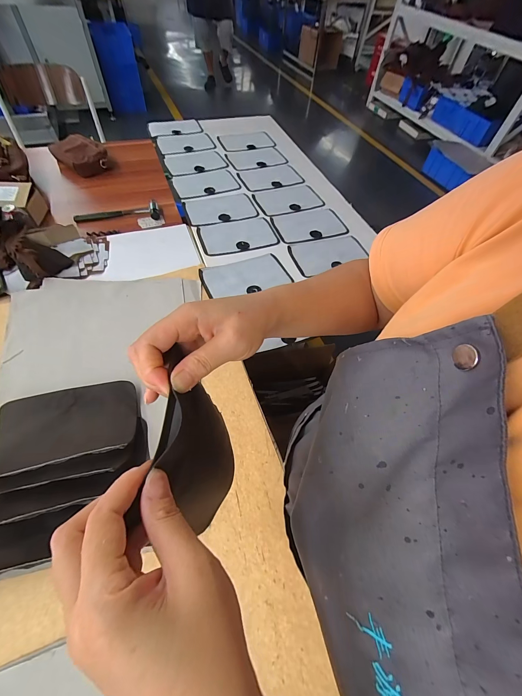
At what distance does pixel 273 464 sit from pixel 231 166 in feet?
3.349

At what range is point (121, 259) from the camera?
745 millimetres

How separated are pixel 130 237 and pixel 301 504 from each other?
78.8 cm

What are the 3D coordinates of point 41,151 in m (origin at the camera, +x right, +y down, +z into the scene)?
(-0.747, -0.669, 0.964)

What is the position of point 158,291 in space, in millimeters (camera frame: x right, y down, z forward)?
(-250, -138, 687)

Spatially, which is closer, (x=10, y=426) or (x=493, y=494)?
(x=493, y=494)

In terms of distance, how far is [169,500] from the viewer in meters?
0.159

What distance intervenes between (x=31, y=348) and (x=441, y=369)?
0.714 m

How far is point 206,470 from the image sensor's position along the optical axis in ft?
1.197

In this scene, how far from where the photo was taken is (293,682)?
0.355m

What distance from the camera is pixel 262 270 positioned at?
743 millimetres

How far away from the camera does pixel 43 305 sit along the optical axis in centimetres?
63.5

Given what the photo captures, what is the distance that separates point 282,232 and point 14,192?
2.371 feet

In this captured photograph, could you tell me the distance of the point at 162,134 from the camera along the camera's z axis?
1.123m

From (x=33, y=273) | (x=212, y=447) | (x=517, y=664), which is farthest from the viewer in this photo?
(x=33, y=273)

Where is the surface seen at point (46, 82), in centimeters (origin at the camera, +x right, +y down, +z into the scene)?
(-107.8, -133.0, 142.2)

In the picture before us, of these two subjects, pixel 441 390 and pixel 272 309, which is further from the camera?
pixel 272 309

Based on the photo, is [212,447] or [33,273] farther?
[33,273]

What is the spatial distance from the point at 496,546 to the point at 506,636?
0.099ft

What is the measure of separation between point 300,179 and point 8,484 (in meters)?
1.096

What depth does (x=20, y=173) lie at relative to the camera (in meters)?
0.806

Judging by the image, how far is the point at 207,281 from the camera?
71.3cm

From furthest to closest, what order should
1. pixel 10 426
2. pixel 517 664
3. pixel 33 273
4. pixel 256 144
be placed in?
pixel 256 144 > pixel 33 273 > pixel 10 426 > pixel 517 664
